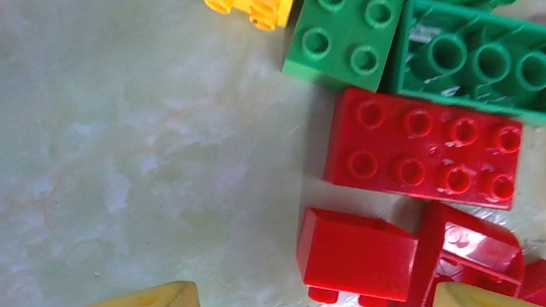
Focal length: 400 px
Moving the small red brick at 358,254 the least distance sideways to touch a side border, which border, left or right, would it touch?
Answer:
right
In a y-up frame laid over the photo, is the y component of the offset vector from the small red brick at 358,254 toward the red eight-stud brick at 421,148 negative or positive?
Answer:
positive
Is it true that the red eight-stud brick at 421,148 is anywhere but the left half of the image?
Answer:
yes
